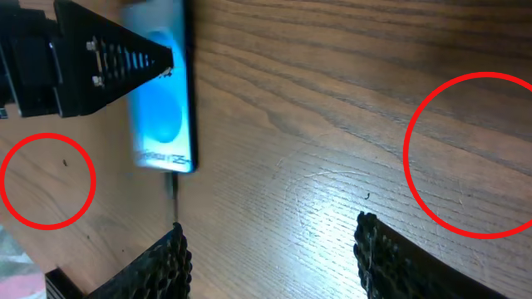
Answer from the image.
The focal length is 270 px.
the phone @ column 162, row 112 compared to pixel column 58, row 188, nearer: The phone @ column 162, row 112
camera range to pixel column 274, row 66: 194 mm
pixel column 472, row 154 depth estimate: 141 mm
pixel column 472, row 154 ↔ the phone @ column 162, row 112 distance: 235 mm
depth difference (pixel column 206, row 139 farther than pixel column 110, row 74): 64 mm
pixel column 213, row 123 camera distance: 235 mm
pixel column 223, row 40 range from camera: 215 mm
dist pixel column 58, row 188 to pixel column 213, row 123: 377 mm
